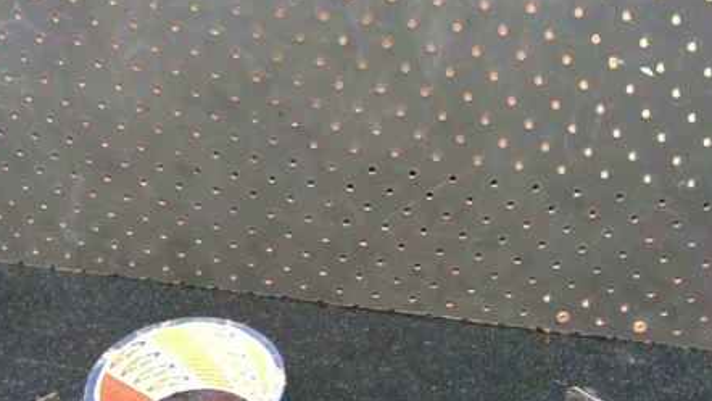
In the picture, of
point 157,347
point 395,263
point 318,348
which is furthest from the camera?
point 395,263

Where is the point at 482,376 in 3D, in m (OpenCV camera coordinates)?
(0.079, 0.110, 0.330)

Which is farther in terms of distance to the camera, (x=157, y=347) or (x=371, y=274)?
(x=371, y=274)

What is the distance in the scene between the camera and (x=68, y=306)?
34.7cm

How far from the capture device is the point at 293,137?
33.6 cm

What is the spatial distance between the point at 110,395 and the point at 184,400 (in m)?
0.05

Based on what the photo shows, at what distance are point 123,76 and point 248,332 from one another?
0.18 meters

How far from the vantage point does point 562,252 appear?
0.35 metres

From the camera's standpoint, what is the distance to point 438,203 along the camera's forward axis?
34.4cm

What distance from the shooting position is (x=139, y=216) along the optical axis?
36.3 centimetres

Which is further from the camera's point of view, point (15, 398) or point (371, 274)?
point (371, 274)

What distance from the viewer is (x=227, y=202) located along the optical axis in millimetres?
355

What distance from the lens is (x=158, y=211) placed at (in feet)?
1.18

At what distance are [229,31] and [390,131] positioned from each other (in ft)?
0.37

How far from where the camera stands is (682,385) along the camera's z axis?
34.0 cm

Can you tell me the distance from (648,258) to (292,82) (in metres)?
0.25

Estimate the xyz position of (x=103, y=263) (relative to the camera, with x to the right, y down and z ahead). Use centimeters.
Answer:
(-18.9, 4.7, 37.9)

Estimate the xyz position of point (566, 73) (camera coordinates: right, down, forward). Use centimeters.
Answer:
(11.8, -7.1, 31.3)

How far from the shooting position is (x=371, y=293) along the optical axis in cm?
37.0

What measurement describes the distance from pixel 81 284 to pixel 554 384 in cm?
33.2

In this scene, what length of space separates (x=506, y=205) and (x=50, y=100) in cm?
30.5

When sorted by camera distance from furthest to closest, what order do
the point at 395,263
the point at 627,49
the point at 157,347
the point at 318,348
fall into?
the point at 395,263 → the point at 318,348 → the point at 627,49 → the point at 157,347
